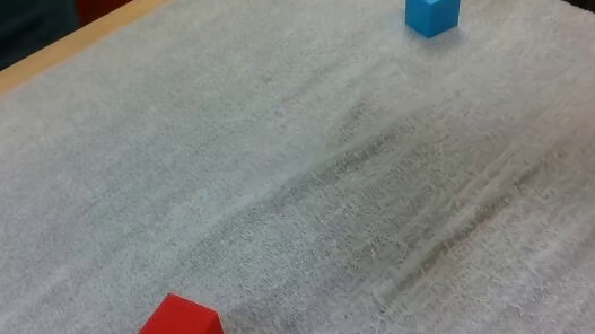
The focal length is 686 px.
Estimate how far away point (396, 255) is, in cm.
51.7
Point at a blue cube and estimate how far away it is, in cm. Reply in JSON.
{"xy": [433, 8], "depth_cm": 68.1}
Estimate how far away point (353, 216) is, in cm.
54.8
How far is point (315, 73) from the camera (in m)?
0.678
